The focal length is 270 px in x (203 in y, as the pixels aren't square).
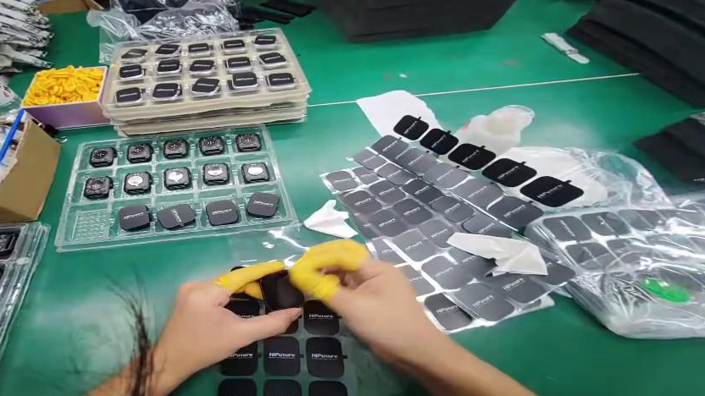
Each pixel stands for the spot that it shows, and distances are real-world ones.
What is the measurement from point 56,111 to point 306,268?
1.588 feet

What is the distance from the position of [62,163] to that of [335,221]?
42.5 cm

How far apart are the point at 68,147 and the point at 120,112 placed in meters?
0.13

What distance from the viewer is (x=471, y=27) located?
70.9cm

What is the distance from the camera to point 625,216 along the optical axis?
46.0cm

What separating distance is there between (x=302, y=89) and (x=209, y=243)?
0.32 metres

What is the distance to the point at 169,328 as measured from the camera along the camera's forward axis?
0.19 metres

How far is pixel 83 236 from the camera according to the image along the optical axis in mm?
246

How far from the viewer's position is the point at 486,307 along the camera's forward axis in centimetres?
34.5

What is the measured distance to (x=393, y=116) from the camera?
1.503ft

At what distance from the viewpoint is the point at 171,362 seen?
177mm

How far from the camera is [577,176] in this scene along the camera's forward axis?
48.9 centimetres

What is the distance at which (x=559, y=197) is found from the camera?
1.331 ft

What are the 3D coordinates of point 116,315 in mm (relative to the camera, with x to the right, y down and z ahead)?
(-247, 173, 222)

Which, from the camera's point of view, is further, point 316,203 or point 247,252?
point 316,203

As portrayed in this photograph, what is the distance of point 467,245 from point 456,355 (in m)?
0.19

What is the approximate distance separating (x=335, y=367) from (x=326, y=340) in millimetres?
29

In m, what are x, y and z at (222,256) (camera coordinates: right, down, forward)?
(-0.150, 0.094, 0.292)

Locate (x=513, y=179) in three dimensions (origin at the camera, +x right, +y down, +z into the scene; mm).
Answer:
(178, -28, 418)
